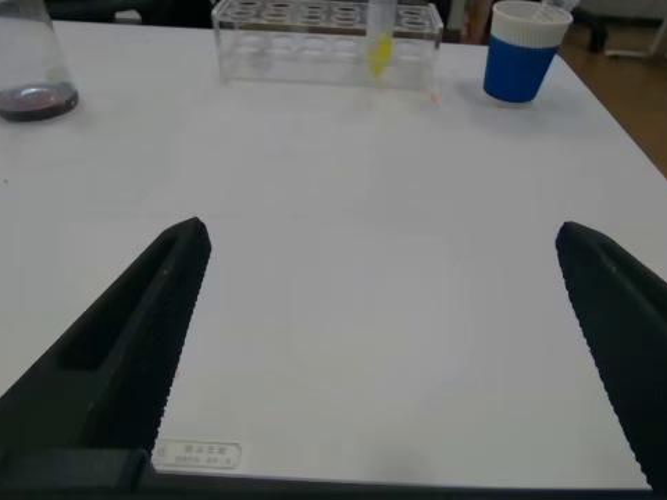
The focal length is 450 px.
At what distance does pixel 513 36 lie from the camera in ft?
1.431

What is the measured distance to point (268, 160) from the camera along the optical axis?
40.0 centimetres

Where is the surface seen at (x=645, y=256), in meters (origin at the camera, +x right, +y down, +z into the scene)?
(0.230, 0.005, 0.322)

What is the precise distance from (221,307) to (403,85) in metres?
0.357

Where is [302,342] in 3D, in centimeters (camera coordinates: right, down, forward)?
(-1.8, 5.3, 26.0)

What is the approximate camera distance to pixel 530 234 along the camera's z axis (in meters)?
0.336

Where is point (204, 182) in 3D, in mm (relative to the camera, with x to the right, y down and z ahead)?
(-104, -55, 373)

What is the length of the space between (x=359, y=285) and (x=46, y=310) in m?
0.190

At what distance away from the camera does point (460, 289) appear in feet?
0.964

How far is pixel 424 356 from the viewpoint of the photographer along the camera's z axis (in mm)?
256

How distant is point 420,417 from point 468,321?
2.89 inches

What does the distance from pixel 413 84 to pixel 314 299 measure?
33.5cm

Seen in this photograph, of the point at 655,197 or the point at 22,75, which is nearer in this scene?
the point at 655,197

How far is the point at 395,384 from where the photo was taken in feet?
0.794

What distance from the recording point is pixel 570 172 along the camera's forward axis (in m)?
0.398

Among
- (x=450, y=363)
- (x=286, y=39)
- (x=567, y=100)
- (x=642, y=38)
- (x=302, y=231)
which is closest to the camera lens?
(x=450, y=363)

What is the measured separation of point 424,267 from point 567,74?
0.417 m

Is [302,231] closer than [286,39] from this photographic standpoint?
Yes

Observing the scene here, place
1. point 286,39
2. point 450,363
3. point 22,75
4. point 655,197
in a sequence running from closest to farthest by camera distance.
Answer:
point 450,363, point 655,197, point 22,75, point 286,39

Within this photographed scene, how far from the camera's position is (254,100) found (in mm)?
482

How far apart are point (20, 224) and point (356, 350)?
261 millimetres

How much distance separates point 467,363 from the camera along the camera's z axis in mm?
253

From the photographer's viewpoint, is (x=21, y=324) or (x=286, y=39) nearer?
(x=21, y=324)
